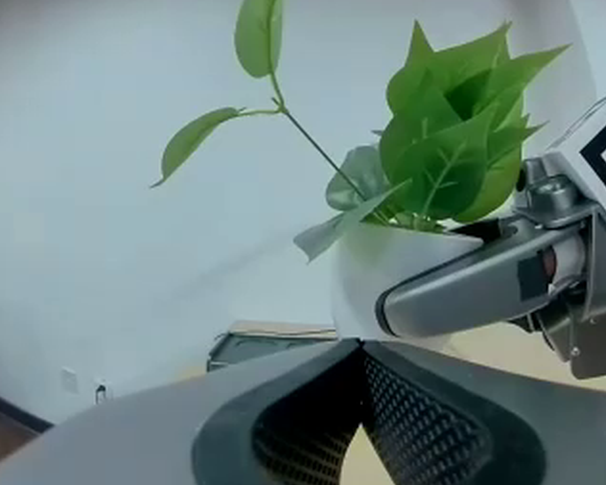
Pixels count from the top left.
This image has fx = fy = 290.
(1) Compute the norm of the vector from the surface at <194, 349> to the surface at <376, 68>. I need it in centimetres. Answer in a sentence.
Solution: The distance from the surface at <194, 349> to the surface at <376, 68> is 122.7 centimetres.
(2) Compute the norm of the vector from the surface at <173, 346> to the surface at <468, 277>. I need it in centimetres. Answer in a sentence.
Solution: The distance from the surface at <173, 346> to the surface at <468, 277> is 110.3 centimetres.
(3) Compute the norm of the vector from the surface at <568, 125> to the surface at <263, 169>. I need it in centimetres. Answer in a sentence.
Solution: The distance from the surface at <568, 125> to the surface at <263, 169> is 125.6 centimetres.
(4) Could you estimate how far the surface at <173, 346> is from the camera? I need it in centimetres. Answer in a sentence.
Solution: In this image, the depth of the surface at <173, 346> is roughly 100.9 centimetres.
